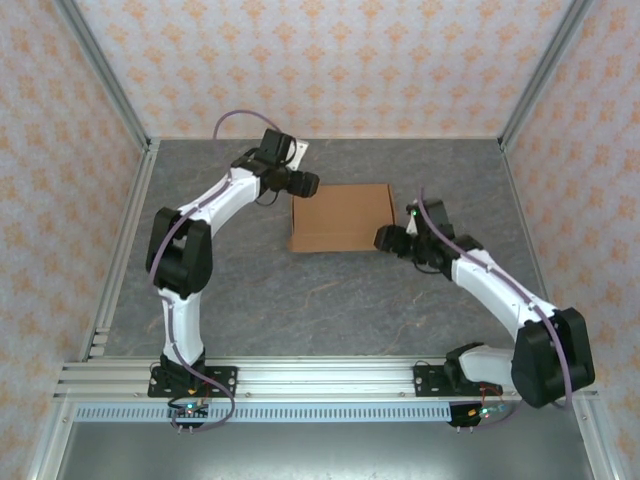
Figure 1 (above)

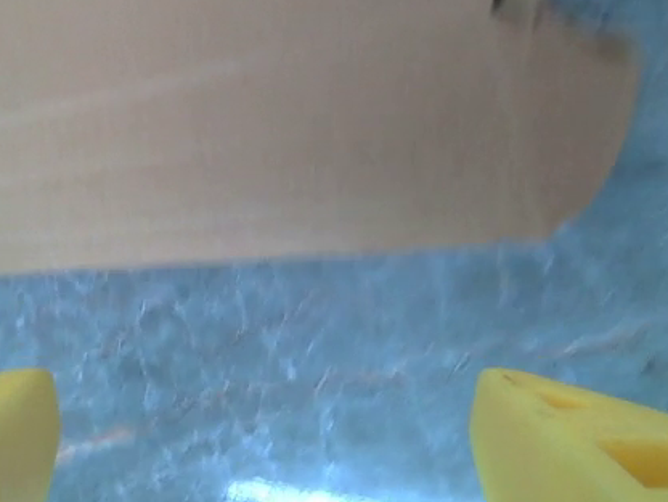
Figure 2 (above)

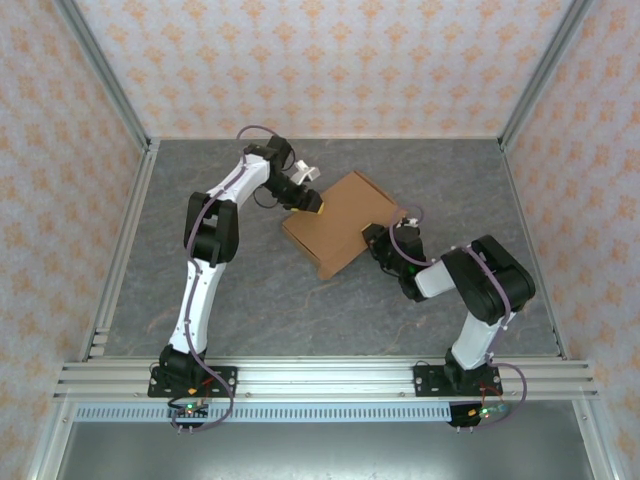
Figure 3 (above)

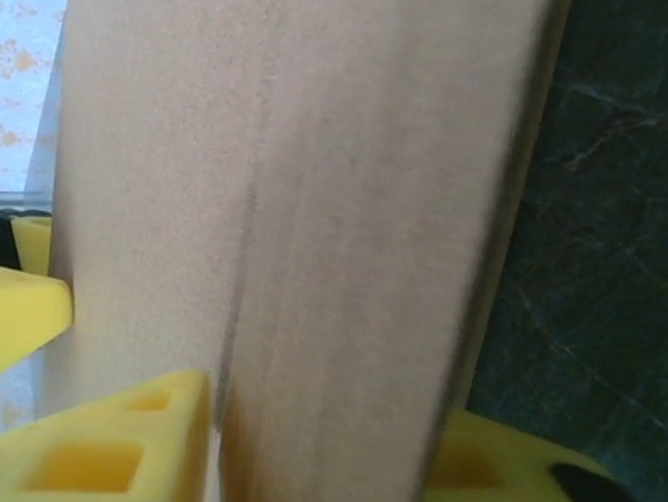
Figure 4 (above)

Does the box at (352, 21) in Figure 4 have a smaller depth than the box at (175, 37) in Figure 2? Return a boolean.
true
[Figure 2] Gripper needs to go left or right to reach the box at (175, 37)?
left
